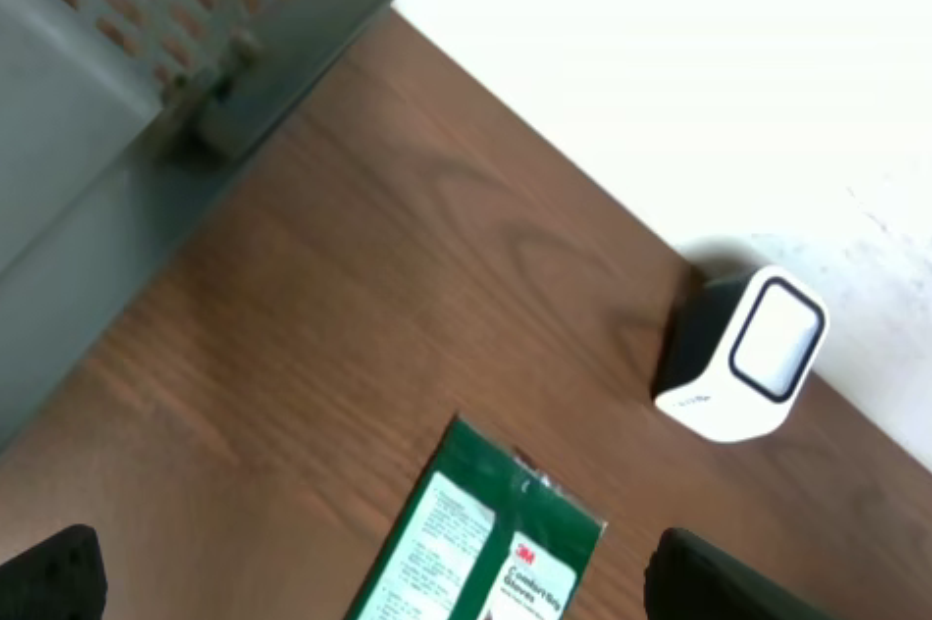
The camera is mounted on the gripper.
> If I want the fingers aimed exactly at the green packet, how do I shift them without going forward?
That's 2.2 inches to the right and 9.8 inches down.
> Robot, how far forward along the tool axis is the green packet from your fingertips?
8.7 inches.
